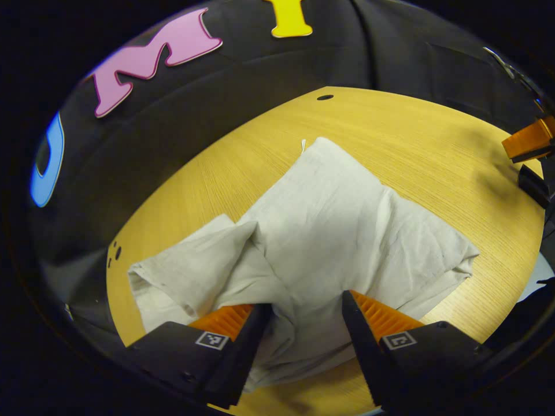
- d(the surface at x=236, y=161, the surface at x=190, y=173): 0.143 meters
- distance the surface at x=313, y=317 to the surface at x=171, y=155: 0.519 meters
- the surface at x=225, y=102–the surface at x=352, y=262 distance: 0.506 meters
